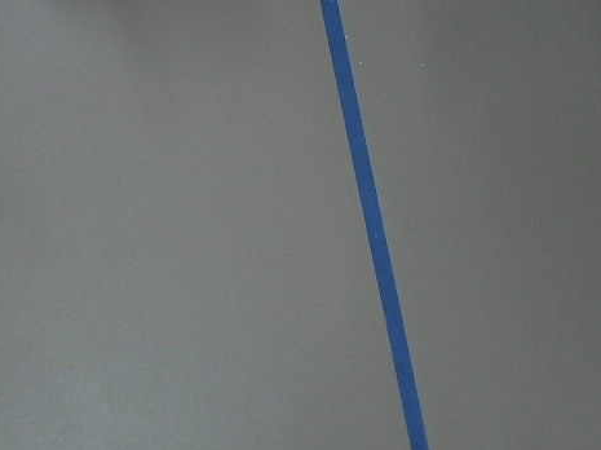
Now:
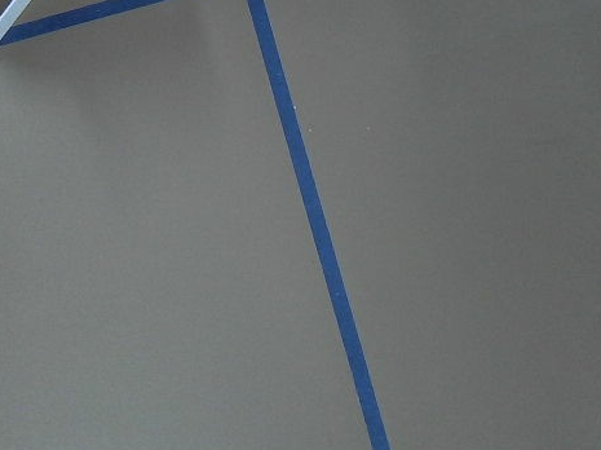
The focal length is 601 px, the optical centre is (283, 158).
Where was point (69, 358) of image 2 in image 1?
[93, 283]
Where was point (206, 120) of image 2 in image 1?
[250, 45]
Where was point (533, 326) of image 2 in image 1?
[577, 285]
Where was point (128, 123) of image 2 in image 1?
[168, 42]
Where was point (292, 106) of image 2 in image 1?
[343, 36]
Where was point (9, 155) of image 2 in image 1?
[40, 68]
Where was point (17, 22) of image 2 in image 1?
out of view
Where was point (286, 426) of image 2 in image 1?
[313, 367]
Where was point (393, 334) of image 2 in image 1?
[431, 282]
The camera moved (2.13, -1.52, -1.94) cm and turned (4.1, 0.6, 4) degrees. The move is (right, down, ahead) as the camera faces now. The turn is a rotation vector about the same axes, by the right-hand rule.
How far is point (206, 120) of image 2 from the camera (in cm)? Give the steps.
Same point in image 1: (250, 45)
Lens distortion: small
With the camera's turn undone = (250, 45) rotated by (-4.1, -0.6, -4) degrees = (238, 92)
Parallax in x = 238 - 206 = 32 px
Pixels from centre = 238 - 283 = -45 px
Depth = (focal length · move right - pixels from centre · move ahead) / parallax = (601 · 2.13 - (-45) · (-1.94)) / 32 = (1280.13 - 87.3) / 32 = 1192.83 / 32 = 37.3 cm
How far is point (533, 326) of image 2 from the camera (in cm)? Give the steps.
Same point in image 1: (577, 285)
Lens distortion: small
With the camera's turn undone = (577, 285) rotated by (-4.1, -0.6, -4) degrees = (584, 309)
Parallax in x = 584 - 533 = 51 px
Pixels from centre = 584 - 283 = 301 px
Depth = (focal length · move right - pixels from centre · move ahead) / parallax = (601 · 2.13 - 301 · (-1.94)) / 51 = (1280.13 - (-583.94)) / 51 = 1864.07 / 51 = 36.6 cm
